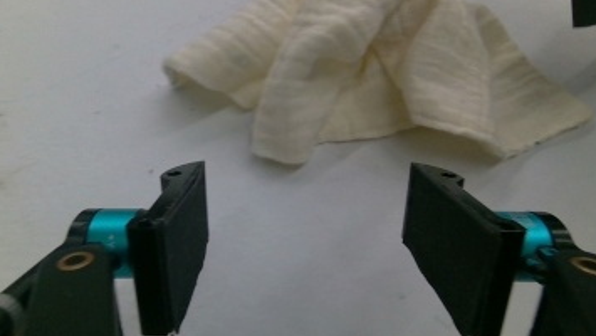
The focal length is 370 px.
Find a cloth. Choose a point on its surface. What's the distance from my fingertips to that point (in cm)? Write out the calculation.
Where the fingertips would meet: at (303, 195), depth ≈ 11.4 cm
Cloth: at (386, 63), depth ≈ 21.0 cm
Forward = object depth - fingertip depth = 21.0 - 11.4 = 9.6 cm
Right of the fingertips ≈ 5.7 cm
Down from the fingertips ≈ -7.0 cm
Total distance = √(forward² + right² + down²) = √(9.6² + 5.7² + (-7.0)²) = 13.2 cm
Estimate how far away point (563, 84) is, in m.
0.226
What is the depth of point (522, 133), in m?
0.199
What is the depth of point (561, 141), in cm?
19.6
